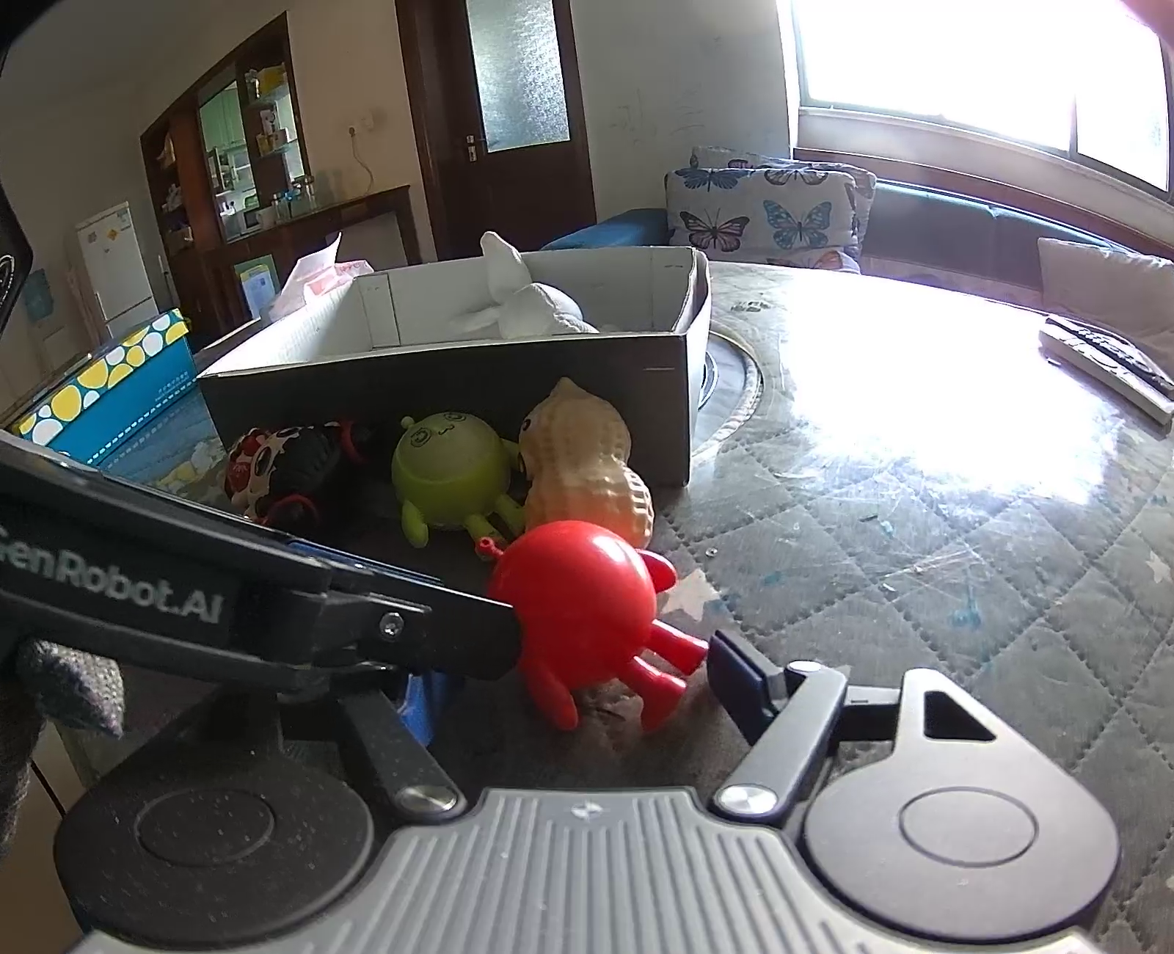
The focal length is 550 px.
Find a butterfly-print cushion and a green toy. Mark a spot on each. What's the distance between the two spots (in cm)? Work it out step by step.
Butterfly-print cushion: pixel (760, 216), depth: about 139.5 cm
Green toy: pixel (450, 465), depth: about 20.2 cm
Difference in the image plane: about 101.5 cm
Depth difference = 139.5 - 20.2 = 119.3 cm
Distance = sqrt(difference in the image plane^2 + depth difference^2) = sqrt(101.5^2 + 119.3^2) = 156.6 cm
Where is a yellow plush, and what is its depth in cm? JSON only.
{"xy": [577, 442], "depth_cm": 19.2}
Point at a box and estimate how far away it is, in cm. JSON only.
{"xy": [633, 303], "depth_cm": 37.1}
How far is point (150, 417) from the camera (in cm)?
42.9
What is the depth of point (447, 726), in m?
0.16
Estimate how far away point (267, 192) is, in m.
2.68
